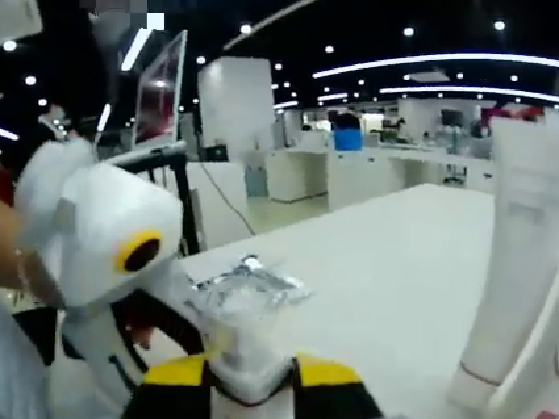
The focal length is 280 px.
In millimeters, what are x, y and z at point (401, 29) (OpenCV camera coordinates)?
(1863, -2699, 3147)

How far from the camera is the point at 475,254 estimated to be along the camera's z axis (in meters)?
0.366

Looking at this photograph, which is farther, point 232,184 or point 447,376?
point 232,184

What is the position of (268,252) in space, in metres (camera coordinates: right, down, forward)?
(-0.016, 0.069, 0.432)

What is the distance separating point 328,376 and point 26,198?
14.2cm

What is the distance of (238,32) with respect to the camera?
11.399 feet

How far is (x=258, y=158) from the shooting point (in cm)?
406.3

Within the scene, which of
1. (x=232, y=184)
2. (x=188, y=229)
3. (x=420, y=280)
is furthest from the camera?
(x=232, y=184)

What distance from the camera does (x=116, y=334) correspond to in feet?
0.374

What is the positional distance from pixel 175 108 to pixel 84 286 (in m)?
0.451

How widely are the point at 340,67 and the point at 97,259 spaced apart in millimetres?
5553

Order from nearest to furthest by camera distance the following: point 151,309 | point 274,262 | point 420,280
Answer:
point 151,309 → point 420,280 → point 274,262

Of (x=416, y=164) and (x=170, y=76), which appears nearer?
(x=170, y=76)

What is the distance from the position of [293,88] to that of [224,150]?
223.0 centimetres

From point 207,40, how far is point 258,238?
422.6 centimetres

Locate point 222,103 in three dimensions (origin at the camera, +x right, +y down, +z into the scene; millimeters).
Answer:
(-815, -1621, 3874)

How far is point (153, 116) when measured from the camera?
21.65 inches

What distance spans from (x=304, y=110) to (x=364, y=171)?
313.9 cm

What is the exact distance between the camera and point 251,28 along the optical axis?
3256mm

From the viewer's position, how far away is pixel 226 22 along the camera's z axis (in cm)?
317.4

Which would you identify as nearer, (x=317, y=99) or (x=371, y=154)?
(x=371, y=154)

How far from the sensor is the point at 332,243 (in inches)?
17.91

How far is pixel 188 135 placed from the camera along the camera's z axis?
4667 mm
